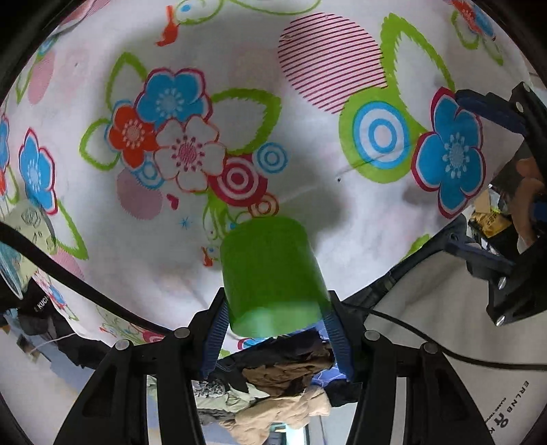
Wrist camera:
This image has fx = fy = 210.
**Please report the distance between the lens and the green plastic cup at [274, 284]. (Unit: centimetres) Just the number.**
8.8

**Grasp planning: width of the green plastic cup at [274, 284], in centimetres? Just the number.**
4.9

